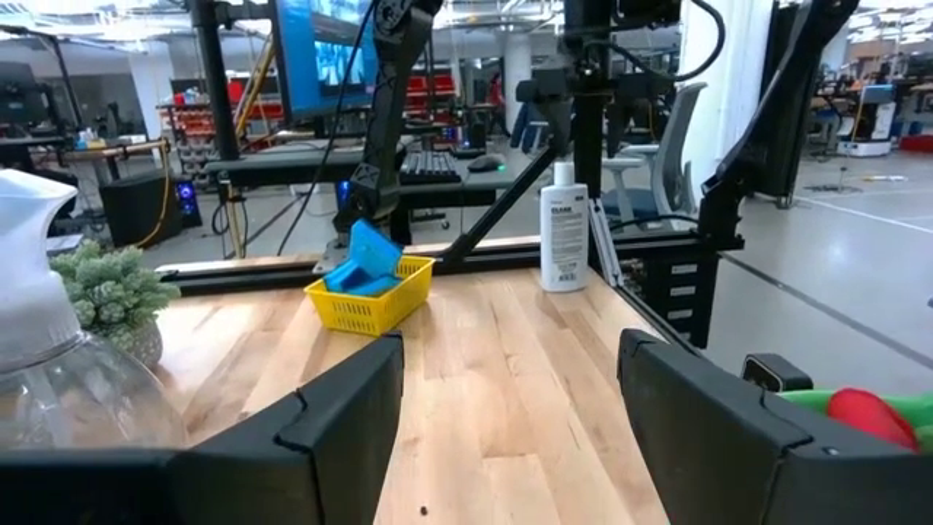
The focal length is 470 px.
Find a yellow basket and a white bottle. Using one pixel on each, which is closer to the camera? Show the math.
Yellow basket: at (368, 315), depth ~ 56.9 cm
White bottle: at (564, 209), depth ~ 65.8 cm
Compare the depths: 56.9 < 65.8
Closer to the camera: yellow basket
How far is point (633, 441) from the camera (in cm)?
38.7
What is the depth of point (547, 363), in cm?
50.7
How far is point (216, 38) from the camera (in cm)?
117.4
